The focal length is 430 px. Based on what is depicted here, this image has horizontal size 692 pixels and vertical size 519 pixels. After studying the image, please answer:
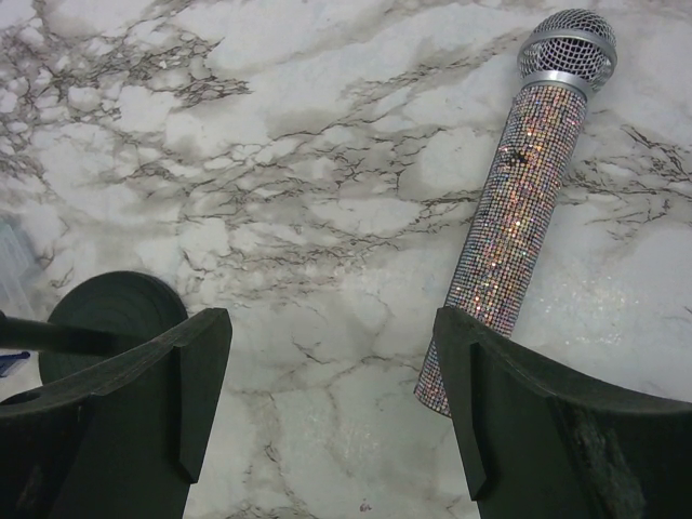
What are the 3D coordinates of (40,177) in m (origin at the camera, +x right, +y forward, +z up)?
(-0.273, 0.371, 0.074)

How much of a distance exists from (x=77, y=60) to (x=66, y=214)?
0.145 m

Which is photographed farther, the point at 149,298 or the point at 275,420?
the point at 149,298

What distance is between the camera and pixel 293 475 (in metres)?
0.275

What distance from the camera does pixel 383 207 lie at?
0.284 m

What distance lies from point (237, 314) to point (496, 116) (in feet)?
0.723

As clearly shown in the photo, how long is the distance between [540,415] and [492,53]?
10.76 inches

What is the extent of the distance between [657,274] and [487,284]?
101mm

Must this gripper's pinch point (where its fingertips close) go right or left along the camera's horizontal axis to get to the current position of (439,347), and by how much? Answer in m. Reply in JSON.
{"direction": "right", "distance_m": 0.038}

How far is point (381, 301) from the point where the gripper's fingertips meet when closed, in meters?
0.129

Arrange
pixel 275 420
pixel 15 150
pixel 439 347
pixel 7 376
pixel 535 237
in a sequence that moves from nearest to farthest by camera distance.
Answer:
pixel 439 347
pixel 535 237
pixel 275 420
pixel 7 376
pixel 15 150

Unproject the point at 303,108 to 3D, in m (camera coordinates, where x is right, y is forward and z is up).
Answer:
(-0.033, 0.311, 0.112)

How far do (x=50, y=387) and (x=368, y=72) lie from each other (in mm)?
281

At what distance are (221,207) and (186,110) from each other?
0.090 meters

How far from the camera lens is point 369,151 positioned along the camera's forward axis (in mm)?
292

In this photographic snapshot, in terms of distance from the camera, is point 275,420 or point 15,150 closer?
point 275,420

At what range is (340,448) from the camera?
26.9 cm

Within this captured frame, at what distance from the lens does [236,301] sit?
30.3 centimetres

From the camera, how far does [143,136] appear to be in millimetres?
347

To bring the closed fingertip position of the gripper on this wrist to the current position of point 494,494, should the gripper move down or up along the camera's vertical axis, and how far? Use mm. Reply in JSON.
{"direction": "down", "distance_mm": 32}

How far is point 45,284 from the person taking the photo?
351 mm

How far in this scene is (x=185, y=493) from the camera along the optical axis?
4.31 inches

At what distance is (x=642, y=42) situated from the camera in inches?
10.06

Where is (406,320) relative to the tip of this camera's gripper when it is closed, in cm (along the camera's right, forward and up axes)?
(4.2, 12.0, -1.8)

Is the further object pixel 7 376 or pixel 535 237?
pixel 7 376

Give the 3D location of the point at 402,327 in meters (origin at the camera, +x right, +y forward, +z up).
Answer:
(0.034, 0.270, -0.041)

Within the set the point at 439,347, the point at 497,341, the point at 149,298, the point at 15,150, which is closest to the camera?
the point at 497,341
